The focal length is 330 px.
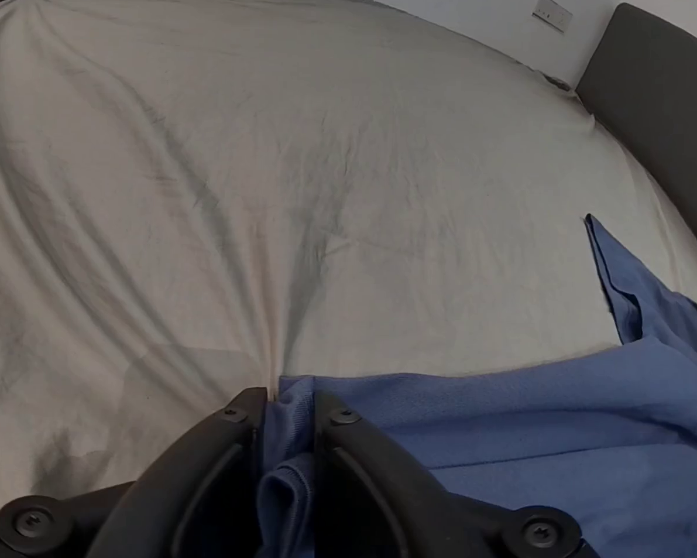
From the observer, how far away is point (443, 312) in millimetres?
162

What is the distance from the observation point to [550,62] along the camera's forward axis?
1.006 meters

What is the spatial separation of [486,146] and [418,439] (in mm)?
288

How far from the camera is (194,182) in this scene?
15.0 centimetres

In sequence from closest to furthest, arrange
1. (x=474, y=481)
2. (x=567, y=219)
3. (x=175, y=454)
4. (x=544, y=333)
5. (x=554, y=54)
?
(x=175, y=454)
(x=474, y=481)
(x=544, y=333)
(x=567, y=219)
(x=554, y=54)

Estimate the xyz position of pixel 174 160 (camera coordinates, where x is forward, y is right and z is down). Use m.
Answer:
(0.157, -0.094, -0.064)

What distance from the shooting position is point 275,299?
0.131m

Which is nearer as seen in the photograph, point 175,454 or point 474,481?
point 175,454

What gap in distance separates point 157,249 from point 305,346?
0.075m

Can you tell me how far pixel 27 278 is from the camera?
0.097 metres

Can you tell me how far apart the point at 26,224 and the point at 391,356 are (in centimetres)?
18.4

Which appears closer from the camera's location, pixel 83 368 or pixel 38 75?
pixel 83 368

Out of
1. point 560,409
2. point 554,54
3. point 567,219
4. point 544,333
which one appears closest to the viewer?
point 560,409

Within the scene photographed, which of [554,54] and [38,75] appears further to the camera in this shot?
[554,54]

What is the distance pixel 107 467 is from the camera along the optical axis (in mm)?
81

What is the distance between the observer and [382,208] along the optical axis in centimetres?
19.0

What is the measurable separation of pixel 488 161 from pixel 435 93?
5.35 inches

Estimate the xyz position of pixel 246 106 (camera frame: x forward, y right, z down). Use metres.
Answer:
(0.214, -0.072, -0.127)

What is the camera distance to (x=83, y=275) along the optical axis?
0.109 metres

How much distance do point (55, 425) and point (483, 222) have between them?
256mm

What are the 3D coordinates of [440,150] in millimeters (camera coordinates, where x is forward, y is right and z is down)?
(262, 81, -106)

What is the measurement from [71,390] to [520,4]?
4.788 feet

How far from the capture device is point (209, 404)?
10.5 cm
